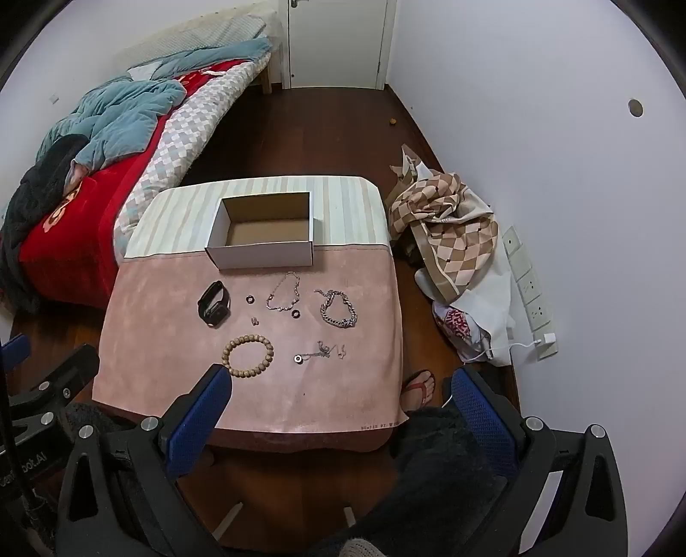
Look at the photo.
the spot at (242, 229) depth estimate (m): 0.496
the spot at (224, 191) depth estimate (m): 0.549
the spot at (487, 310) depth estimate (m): 0.705
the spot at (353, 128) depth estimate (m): 1.499
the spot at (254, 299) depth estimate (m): 0.429
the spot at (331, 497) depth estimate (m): 0.619
